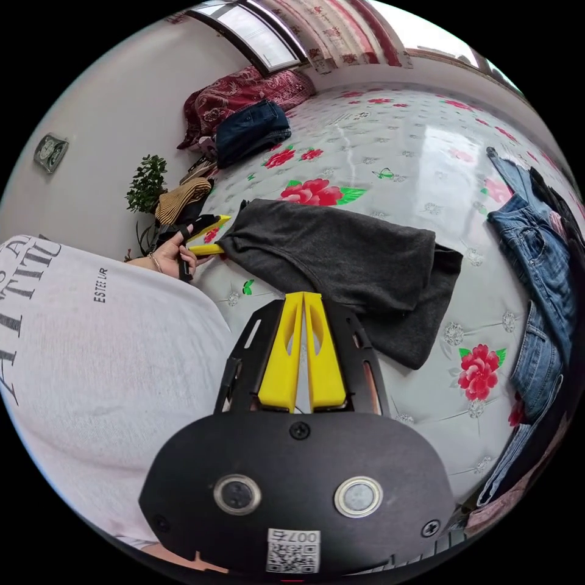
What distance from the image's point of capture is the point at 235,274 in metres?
0.391

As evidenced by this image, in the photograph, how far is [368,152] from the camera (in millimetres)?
351

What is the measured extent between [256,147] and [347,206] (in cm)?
70.4

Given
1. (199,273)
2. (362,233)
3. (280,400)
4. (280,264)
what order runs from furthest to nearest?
1. (199,273)
2. (280,264)
3. (362,233)
4. (280,400)

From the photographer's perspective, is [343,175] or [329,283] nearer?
[329,283]

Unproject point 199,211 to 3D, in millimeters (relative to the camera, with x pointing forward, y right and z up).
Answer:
(686, -448, 422)

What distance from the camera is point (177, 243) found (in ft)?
1.038

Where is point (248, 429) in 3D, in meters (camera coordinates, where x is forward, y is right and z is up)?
(0.044, -0.014, -0.041)

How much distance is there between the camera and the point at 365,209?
292 millimetres

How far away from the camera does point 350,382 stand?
62mm

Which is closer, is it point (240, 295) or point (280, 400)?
point (280, 400)

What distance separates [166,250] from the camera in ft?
1.001

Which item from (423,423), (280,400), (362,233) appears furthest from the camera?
(362,233)

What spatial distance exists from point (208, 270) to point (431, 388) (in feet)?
1.822

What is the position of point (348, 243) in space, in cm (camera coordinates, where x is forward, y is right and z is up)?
(26.1, 9.1, 9.1)

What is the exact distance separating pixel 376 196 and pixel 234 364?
0.382 meters

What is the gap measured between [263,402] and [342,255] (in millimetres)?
251

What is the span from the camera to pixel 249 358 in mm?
74

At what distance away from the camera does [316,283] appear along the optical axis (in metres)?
0.264

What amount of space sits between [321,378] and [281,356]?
2.1 centimetres

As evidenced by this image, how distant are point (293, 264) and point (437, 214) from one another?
0.290 m

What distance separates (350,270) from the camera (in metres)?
0.249
